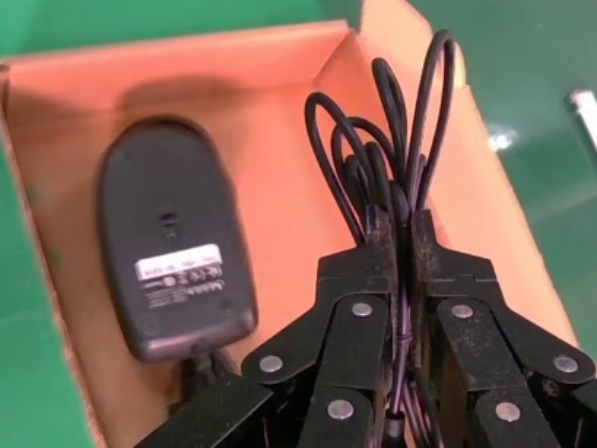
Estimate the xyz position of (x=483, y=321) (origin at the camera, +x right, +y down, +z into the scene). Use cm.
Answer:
(3.2, 1.7, 10.7)

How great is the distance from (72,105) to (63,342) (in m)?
0.117

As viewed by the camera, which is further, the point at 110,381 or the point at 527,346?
the point at 110,381

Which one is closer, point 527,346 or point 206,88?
point 527,346

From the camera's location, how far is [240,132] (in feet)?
1.241

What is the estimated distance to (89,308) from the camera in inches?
12.24

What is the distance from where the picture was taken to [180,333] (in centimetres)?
30.0

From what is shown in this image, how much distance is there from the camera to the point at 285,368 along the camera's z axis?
0.100 meters

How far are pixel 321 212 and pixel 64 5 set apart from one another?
0.182m

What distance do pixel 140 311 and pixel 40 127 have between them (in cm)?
11.1

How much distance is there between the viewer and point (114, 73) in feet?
1.059

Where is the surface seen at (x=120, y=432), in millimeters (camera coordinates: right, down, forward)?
(-80, 95, 299)

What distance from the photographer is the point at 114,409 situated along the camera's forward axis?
300mm

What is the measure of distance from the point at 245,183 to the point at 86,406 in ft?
0.470

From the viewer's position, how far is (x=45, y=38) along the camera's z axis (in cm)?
34.7

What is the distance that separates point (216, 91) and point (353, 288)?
27.7 centimetres

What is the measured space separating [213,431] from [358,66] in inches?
12.28

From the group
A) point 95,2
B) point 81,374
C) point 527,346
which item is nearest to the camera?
point 527,346

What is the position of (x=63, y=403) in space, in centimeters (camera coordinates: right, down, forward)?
(-10.5, 8.1, 29.7)

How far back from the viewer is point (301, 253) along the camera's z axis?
36.9cm

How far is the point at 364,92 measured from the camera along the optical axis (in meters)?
0.368

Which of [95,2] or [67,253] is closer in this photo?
[67,253]

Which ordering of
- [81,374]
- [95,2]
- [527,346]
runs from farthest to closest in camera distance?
[95,2], [81,374], [527,346]
